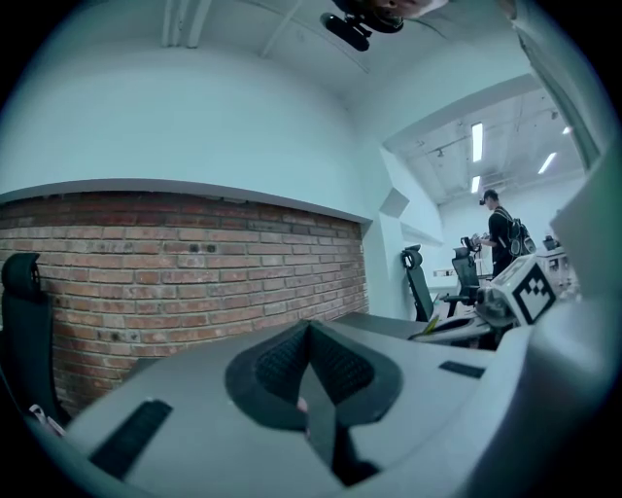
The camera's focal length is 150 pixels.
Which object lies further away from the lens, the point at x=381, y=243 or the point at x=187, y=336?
The point at x=381, y=243.
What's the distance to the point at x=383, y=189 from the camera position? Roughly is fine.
~99 centimeters.
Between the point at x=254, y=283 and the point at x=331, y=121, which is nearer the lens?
The point at x=254, y=283.
